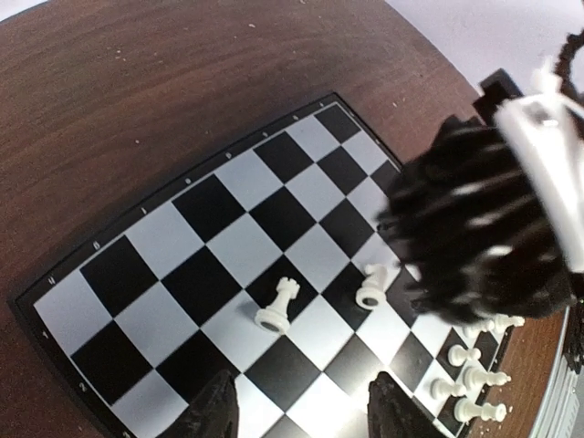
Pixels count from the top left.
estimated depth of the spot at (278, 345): 0.16 meters
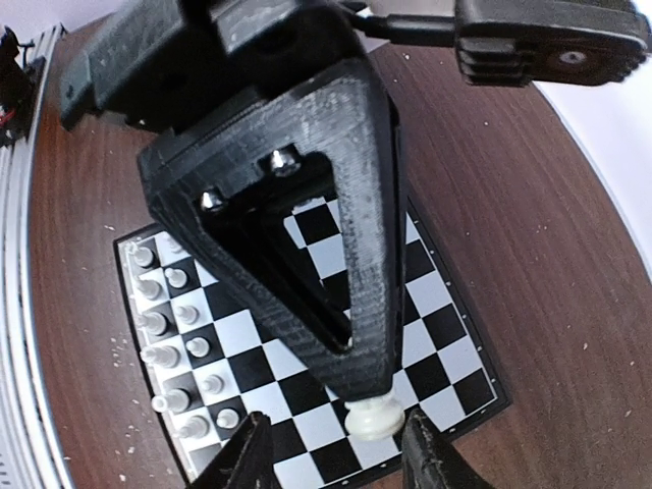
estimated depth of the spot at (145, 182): 0.08 meters
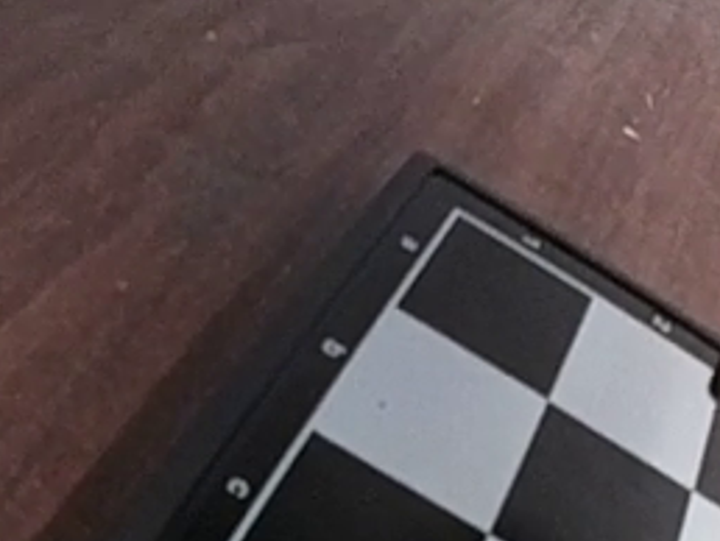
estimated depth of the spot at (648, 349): 0.18 meters
